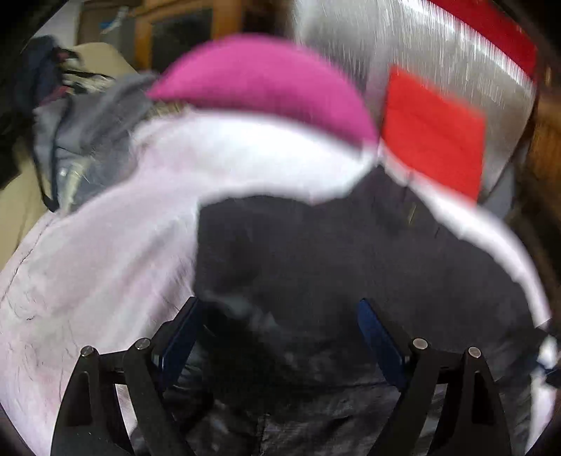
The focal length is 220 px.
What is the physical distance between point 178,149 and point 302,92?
231mm

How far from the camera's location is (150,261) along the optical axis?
18.4cm

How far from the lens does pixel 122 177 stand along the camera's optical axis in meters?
0.298

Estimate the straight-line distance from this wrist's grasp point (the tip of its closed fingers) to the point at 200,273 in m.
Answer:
0.062

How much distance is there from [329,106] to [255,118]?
4.94 inches

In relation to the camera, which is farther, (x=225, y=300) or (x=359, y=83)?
(x=359, y=83)

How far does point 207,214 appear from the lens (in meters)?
0.194

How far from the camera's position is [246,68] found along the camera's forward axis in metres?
0.252

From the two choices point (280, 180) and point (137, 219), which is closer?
point (137, 219)

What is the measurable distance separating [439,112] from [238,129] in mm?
612

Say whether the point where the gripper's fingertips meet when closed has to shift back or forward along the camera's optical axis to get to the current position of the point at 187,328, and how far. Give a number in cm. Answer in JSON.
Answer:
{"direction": "back", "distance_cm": 4.1}

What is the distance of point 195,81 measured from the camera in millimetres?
261

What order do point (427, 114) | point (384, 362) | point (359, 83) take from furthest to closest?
point (359, 83)
point (427, 114)
point (384, 362)

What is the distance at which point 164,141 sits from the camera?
323 mm

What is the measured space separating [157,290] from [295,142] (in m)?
0.284

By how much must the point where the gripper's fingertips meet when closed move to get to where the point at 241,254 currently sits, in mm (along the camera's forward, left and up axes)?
(32, 29, 25)

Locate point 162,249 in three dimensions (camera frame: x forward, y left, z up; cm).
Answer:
(19.6, 12.0, -0.8)

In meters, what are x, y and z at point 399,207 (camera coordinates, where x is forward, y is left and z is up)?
(0.276, -0.173, 0.050)

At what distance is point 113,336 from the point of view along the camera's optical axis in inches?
5.00

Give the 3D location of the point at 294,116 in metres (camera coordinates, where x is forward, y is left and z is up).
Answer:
(0.306, -0.023, 0.201)

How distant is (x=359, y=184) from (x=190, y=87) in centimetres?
31.8

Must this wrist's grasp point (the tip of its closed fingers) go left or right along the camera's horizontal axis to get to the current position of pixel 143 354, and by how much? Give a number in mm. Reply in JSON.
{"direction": "left", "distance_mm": 51}

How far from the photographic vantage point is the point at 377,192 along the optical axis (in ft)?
0.953

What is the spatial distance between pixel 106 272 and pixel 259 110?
32.5 centimetres

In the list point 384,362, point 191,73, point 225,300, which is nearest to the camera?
point 384,362

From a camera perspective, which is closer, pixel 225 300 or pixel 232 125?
pixel 225 300

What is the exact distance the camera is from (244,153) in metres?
0.323
